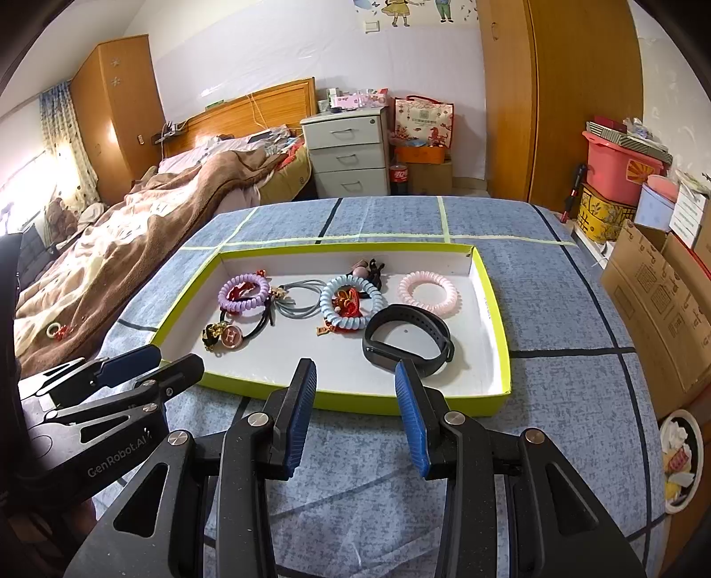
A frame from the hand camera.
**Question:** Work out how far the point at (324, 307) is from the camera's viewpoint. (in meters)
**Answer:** 0.215 meters

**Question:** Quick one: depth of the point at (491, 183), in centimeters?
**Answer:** 136.4 centimeters

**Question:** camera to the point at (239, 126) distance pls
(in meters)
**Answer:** 1.502 meters

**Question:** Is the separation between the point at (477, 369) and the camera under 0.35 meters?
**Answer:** yes

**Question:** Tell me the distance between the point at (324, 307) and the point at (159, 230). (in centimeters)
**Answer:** 67.5 centimeters

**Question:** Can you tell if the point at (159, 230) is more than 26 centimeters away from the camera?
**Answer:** yes

